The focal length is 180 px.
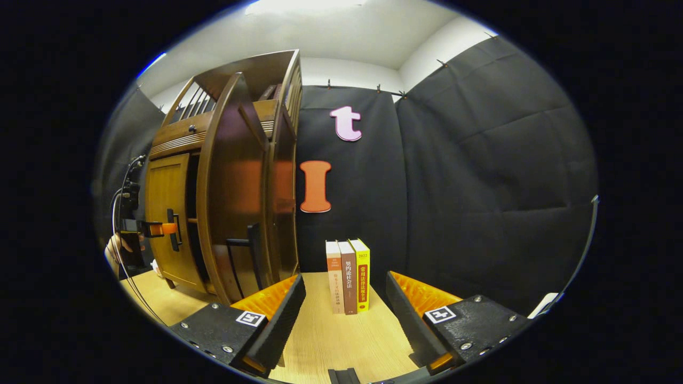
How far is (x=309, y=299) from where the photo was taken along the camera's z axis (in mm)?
574

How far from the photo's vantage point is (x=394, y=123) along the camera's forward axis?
3.436ft

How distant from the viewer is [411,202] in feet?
3.25

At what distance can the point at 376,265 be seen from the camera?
94.2 centimetres

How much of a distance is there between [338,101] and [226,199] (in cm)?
114.6

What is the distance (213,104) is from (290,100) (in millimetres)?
673

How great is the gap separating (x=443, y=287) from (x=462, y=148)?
0.80 m

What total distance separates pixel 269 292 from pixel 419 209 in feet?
3.20

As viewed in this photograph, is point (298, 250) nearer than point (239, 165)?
No

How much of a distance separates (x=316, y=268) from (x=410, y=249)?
0.58 meters

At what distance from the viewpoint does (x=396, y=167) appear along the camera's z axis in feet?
3.31

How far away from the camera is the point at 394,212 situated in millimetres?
978

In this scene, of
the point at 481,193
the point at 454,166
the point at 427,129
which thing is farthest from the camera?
the point at 427,129

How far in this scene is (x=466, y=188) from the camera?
634 mm

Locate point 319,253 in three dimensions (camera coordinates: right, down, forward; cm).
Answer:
(-13.5, 38.0, 92.9)

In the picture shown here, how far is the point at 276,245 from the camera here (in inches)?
16.52

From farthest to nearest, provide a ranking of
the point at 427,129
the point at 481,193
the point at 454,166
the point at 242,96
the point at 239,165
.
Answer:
the point at 427,129 > the point at 454,166 > the point at 481,193 > the point at 239,165 > the point at 242,96

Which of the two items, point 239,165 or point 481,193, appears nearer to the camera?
point 239,165

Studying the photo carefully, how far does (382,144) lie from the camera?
1.02m

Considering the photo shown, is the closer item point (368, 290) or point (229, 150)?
point (229, 150)

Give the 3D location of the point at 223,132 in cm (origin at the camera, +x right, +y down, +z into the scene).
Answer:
(-12.4, -7.5, 13.4)

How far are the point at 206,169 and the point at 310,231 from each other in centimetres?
86.1

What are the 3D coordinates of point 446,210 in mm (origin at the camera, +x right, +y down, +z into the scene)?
(521, 83, 742)
